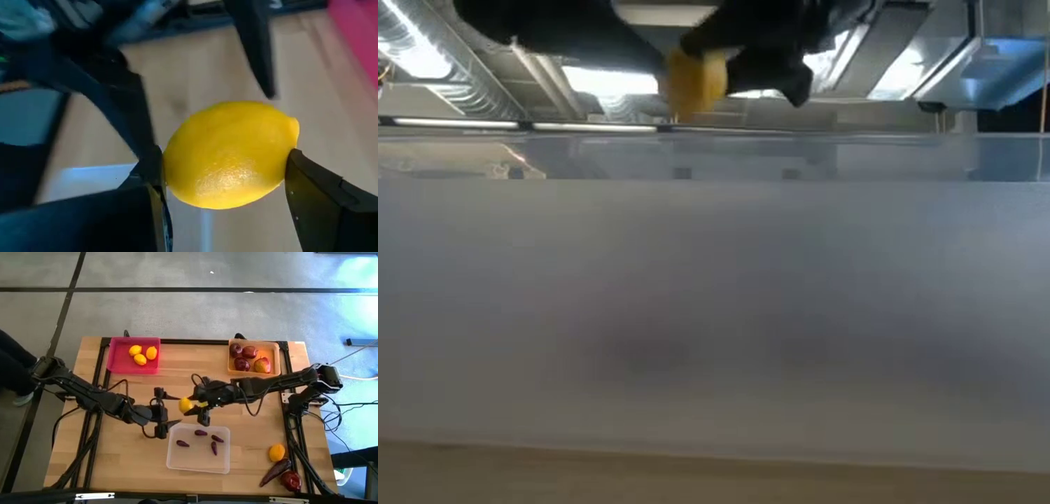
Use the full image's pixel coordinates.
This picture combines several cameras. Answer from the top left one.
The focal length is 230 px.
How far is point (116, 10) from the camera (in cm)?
13.6
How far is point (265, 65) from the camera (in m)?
0.107
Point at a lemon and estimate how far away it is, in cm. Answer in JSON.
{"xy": [228, 154], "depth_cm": 9.6}
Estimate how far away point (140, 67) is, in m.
0.449
